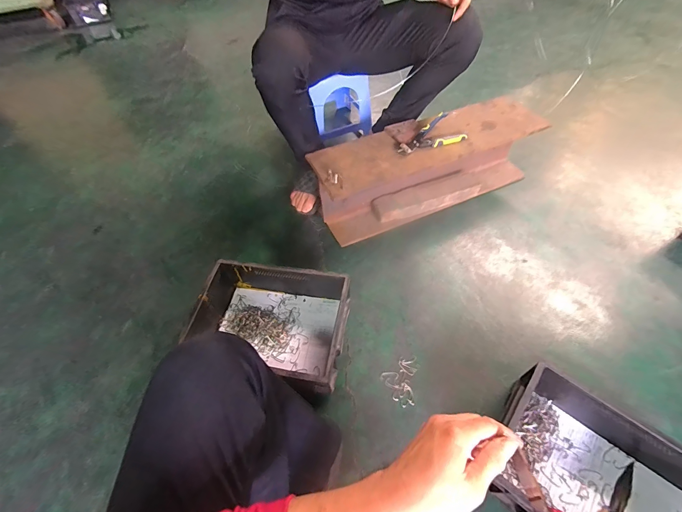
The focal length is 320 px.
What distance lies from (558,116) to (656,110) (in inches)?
17.00

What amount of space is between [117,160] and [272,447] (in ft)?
4.303

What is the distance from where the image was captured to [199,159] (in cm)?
122.6

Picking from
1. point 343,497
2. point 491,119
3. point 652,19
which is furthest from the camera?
point 652,19

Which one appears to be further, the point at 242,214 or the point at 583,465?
the point at 242,214

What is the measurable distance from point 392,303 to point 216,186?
29.85 inches

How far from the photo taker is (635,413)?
702 mm

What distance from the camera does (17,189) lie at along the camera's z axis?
1.176 m

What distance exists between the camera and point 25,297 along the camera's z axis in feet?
2.959

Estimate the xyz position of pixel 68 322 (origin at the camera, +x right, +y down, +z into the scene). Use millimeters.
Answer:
(-726, 177, 849)

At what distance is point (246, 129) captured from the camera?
1.334 metres

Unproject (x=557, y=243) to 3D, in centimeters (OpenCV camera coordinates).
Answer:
(64.5, -3.7, 94.8)

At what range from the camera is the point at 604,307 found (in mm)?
823

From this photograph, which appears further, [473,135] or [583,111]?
[583,111]

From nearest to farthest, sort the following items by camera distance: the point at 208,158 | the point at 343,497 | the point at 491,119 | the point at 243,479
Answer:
the point at 343,497
the point at 243,479
the point at 491,119
the point at 208,158

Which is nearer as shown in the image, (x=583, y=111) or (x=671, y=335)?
(x=671, y=335)

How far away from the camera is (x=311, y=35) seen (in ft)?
2.869

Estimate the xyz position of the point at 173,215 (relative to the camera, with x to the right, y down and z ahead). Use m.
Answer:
(-0.545, -0.133, 1.039)

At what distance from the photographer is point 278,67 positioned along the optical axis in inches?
26.88

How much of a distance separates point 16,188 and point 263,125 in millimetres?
940

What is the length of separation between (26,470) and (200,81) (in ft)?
5.135

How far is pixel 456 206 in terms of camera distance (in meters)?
1.036

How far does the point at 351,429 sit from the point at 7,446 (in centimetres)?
74.6
